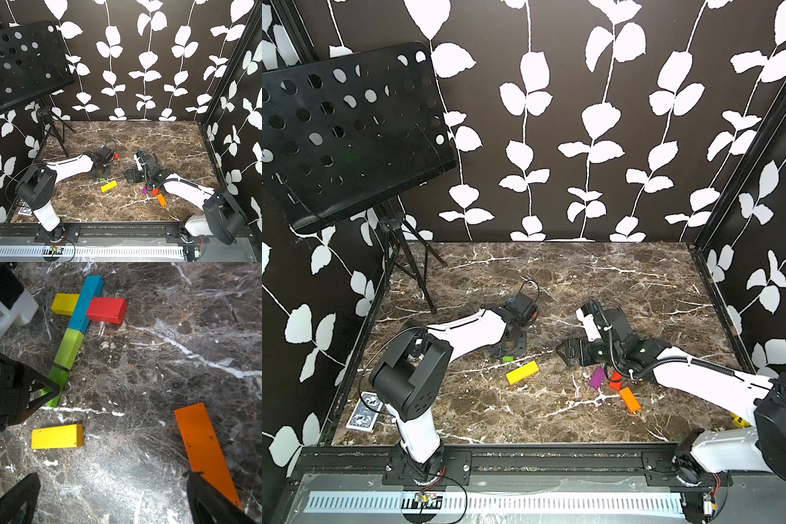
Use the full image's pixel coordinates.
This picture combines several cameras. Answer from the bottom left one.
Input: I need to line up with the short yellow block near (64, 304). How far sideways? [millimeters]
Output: 84 mm to the left.
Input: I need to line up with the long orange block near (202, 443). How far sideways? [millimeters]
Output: 88 mm to the right.
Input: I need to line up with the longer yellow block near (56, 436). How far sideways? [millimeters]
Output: 81 mm to the left.
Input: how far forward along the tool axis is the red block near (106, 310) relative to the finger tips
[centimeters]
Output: 18.8 cm.
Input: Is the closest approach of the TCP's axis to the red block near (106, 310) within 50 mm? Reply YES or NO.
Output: NO.
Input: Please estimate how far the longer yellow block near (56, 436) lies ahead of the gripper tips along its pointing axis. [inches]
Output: 4.3 in.
